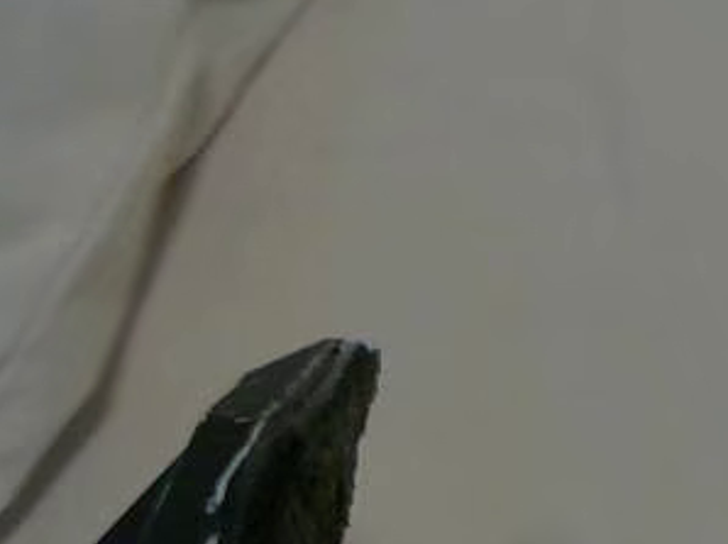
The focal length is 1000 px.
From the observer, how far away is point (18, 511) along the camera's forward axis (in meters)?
0.36

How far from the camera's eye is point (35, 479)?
1.213 ft

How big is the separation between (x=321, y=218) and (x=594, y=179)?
0.370 feet

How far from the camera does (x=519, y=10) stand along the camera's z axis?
0.45 meters

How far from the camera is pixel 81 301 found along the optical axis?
354 millimetres

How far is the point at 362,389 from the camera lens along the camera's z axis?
116mm

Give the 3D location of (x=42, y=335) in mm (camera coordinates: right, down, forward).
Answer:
(-103, 20, 342)

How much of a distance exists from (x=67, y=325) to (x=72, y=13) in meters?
0.11

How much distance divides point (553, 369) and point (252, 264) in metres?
0.13

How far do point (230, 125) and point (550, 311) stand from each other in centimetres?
16.4

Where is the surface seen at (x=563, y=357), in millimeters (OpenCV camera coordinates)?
(74, 32, 363)

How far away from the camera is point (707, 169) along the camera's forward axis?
0.39m

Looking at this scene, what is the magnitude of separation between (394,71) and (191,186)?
0.10 meters

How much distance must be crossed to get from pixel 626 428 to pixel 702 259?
76 mm

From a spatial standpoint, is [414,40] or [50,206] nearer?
[50,206]

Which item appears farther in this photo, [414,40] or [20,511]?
[414,40]

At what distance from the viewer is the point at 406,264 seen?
1.291 ft

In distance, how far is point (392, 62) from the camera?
1.464 ft

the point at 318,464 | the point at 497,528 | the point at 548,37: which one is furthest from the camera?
the point at 548,37

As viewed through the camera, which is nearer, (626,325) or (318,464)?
(318,464)

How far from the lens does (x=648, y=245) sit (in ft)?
1.25

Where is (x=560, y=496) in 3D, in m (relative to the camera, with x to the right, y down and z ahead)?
(0.067, 0.077, 0.338)

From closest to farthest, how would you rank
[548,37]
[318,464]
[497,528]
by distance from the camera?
[318,464]
[497,528]
[548,37]
